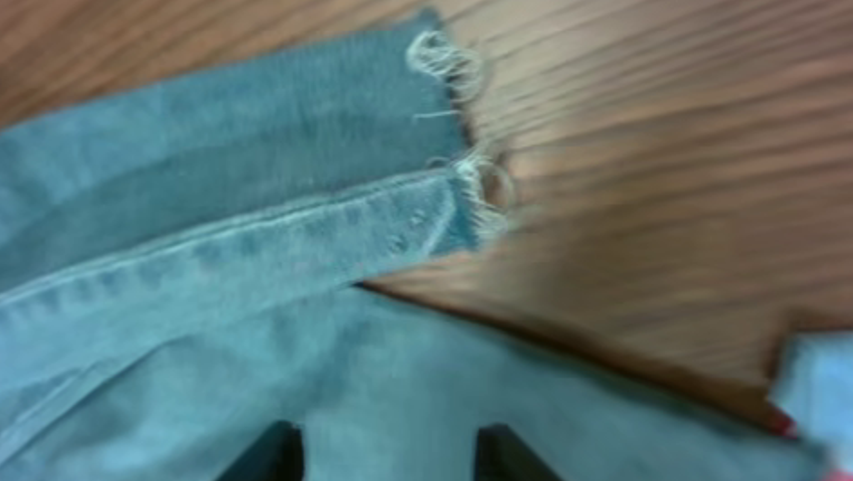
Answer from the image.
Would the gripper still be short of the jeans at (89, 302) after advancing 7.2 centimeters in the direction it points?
yes
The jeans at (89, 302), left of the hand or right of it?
left
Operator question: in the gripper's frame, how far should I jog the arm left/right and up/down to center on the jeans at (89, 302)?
14.0 centimeters left / 6.9 centimeters down
